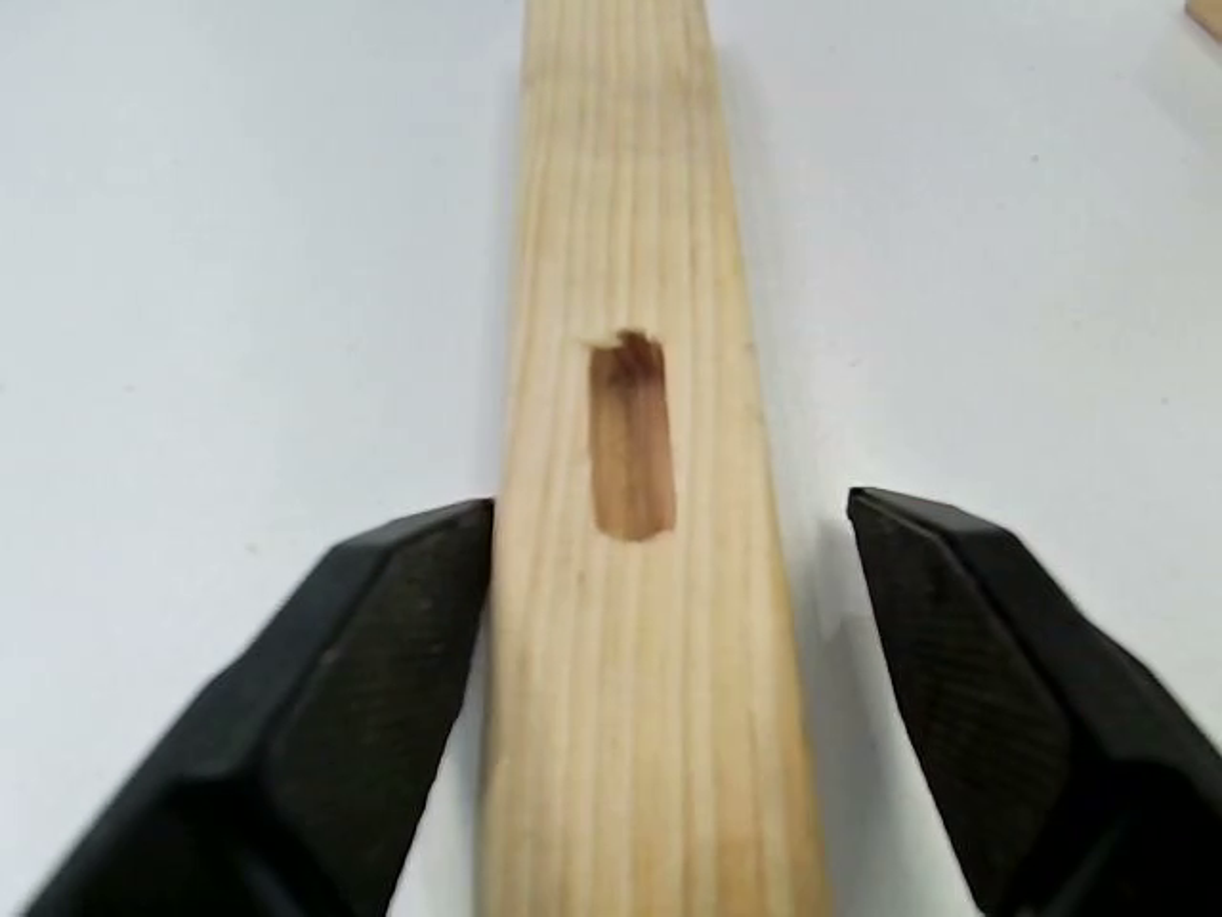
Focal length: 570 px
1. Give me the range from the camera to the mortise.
around 91 mm
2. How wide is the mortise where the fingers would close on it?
around 12 mm
